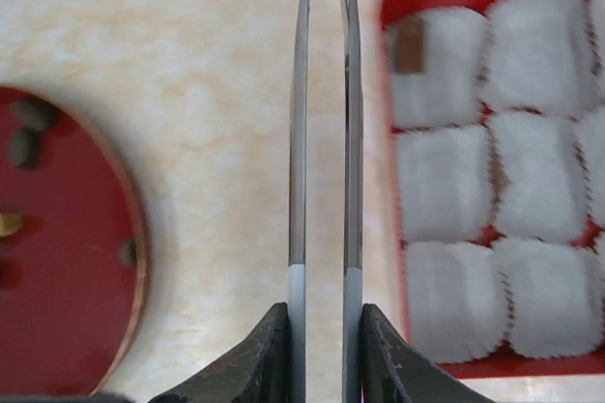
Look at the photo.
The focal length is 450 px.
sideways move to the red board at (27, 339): left by 28.2 centimeters
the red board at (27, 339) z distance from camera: 40.5 centimeters
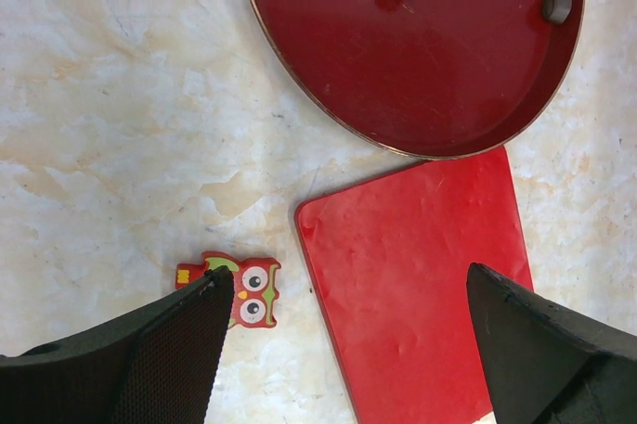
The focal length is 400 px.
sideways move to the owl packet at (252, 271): left by 6.8 centimeters
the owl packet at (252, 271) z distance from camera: 27.9 centimeters
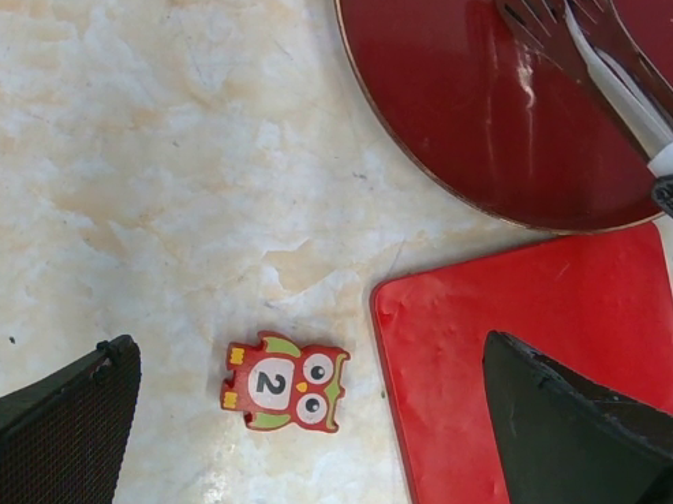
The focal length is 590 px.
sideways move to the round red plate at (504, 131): right by 12.2 centimeters
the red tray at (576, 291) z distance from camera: 37.8 centimeters
